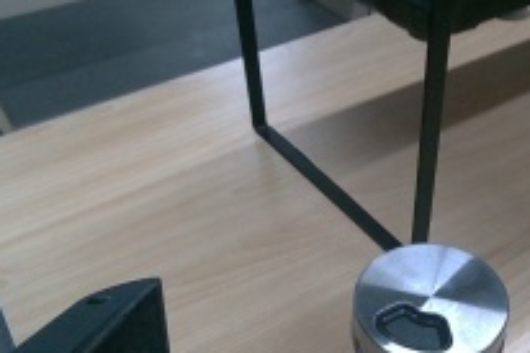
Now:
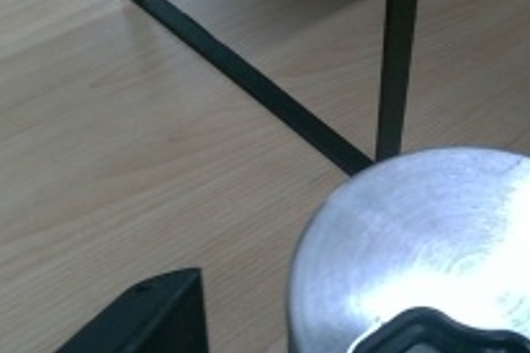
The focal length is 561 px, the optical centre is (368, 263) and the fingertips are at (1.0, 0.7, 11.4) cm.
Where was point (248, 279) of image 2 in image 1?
[325, 318]
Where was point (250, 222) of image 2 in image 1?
[328, 285]
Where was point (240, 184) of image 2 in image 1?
[323, 261]
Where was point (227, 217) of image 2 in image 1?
[314, 281]
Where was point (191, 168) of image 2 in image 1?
[292, 249]
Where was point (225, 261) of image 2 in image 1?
[311, 307]
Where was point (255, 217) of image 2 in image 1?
[332, 282]
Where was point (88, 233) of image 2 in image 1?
[224, 283]
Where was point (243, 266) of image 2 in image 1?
[323, 310]
